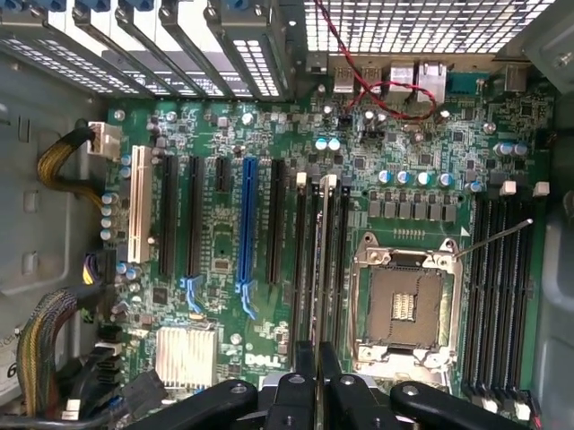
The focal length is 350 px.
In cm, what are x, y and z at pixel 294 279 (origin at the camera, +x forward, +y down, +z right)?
(26.0, 4.5, 0.6)

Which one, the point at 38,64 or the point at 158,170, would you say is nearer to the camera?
the point at 38,64

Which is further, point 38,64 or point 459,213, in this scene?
point 459,213

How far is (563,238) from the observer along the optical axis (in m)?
0.23

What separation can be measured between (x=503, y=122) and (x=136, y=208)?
268mm

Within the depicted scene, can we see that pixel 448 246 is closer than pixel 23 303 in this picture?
No

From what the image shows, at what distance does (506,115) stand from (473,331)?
6.05 inches

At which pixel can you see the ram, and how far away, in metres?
(322, 260), 0.256 metres

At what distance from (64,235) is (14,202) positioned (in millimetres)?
46

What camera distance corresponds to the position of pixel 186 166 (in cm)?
26.7

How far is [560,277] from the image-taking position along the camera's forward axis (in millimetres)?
229

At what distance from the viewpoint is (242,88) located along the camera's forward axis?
23.6 centimetres

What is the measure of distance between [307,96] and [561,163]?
6.96 inches

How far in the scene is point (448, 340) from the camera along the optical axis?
251 mm

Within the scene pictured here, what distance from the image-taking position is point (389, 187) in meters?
0.25

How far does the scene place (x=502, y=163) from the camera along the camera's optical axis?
0.802 feet

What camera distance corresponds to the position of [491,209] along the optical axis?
0.24m

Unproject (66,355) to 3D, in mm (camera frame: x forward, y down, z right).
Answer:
(260, 101, -163)
